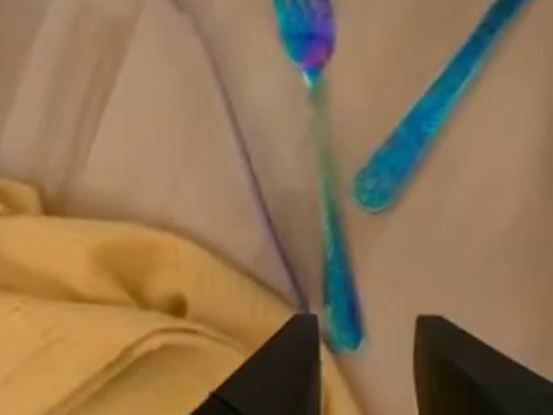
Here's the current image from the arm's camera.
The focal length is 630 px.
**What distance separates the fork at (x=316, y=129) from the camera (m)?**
0.281

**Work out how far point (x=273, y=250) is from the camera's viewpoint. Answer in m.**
0.284

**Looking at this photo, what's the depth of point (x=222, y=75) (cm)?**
29.2

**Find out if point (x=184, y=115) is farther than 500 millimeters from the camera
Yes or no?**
no

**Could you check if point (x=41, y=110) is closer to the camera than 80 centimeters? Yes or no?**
yes

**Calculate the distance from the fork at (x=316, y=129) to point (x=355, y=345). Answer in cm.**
9.7

